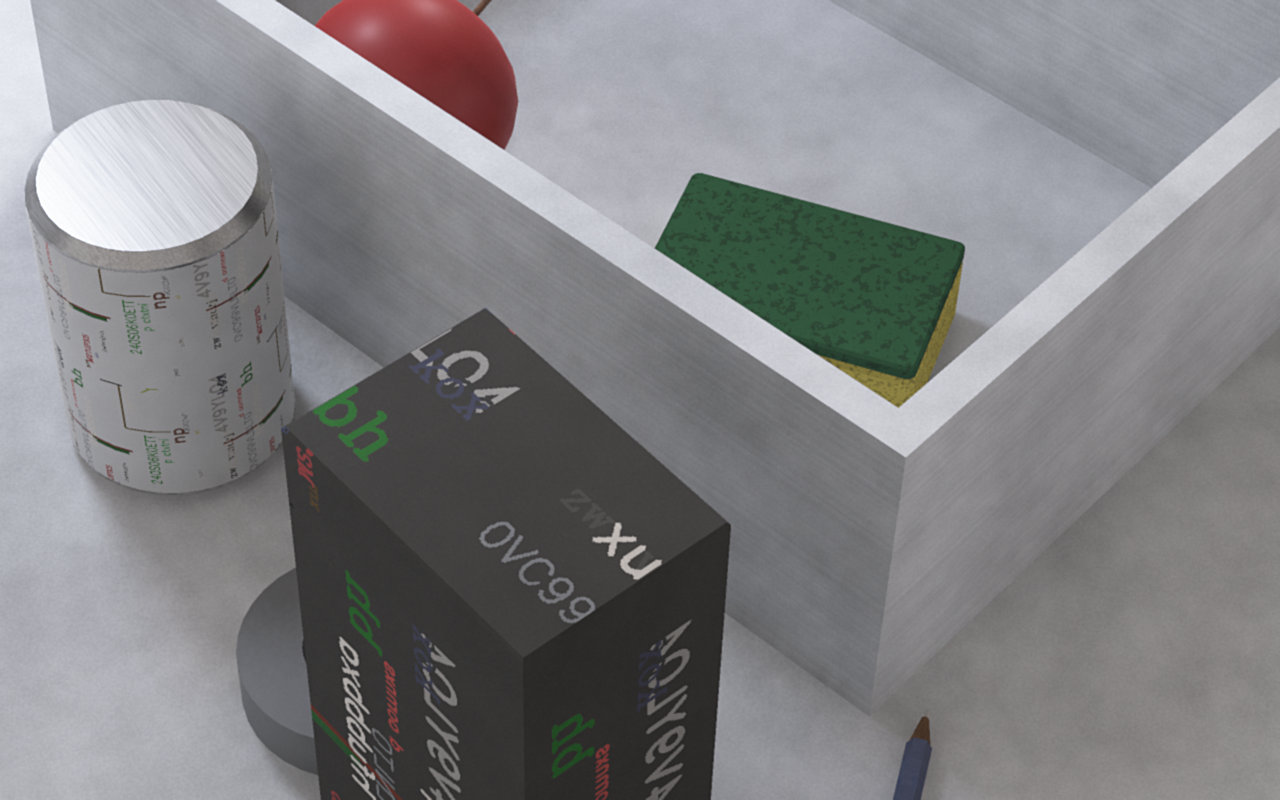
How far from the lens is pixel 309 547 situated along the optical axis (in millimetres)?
718

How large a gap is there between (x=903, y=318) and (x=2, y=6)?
379mm

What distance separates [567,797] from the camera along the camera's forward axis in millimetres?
702

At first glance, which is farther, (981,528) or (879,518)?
(981,528)

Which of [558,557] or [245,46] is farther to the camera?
[245,46]

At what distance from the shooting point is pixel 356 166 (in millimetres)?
888

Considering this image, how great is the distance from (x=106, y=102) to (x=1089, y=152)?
35.0 cm

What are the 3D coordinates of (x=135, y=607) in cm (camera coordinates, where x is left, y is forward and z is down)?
(15.7, 88.0, 6.4)

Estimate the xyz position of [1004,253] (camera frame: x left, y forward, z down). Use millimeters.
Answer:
(-127, 989, -51)

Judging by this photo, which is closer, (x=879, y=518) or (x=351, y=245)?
(x=879, y=518)

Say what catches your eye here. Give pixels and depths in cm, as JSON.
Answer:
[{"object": "can", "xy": [163, 294], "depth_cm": 83.9}]

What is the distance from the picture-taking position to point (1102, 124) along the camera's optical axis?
3.322 ft

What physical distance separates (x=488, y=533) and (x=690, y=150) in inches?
14.76

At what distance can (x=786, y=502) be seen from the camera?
824 mm

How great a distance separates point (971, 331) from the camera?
3.162 feet

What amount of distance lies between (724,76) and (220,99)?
21.0 centimetres

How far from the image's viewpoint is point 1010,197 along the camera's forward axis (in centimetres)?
100.8

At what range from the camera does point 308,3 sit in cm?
107.1
